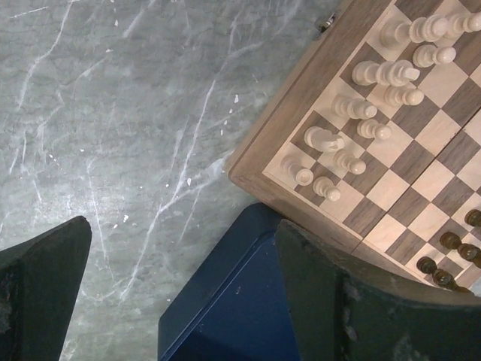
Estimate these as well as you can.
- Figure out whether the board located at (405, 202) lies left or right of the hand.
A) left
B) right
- B) right
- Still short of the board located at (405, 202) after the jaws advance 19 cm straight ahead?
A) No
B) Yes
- A) No
